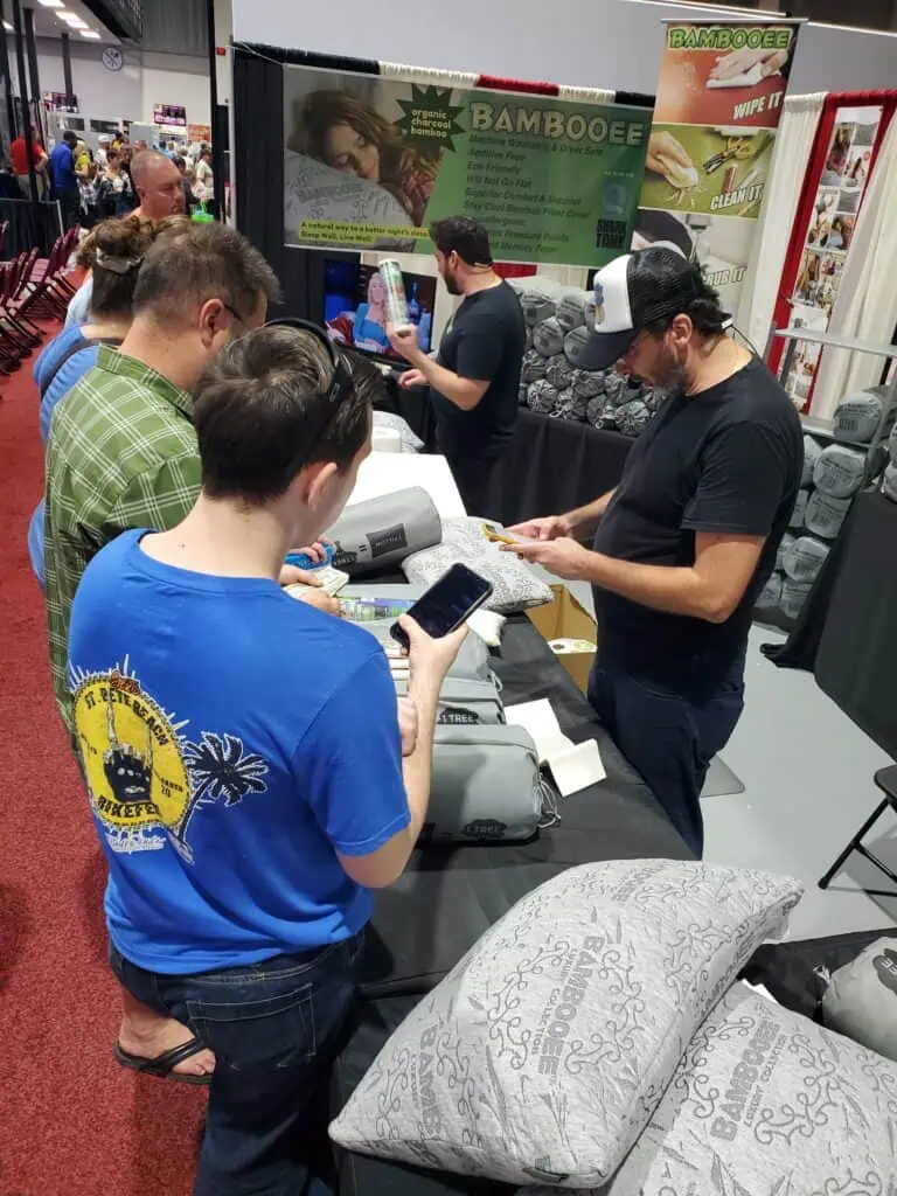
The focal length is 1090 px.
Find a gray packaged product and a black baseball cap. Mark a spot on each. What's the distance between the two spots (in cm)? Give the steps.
Gray packaged product: pixel (386, 530), depth ≈ 250.5 cm
Black baseball cap: pixel (639, 299), depth ≈ 183.5 cm
Offset across the image ≈ 58.0 cm
Depth offset = 250.5 − 183.5 = 67.0 cm
Straight-line distance = √(offset across the image² + depth offset²) = √(58.0² + 67.0²) = 88.6 cm
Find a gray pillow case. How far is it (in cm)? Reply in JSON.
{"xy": [563, 1022], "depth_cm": 130.9}
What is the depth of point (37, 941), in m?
2.250
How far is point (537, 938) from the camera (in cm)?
140.0
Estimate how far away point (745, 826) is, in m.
2.776
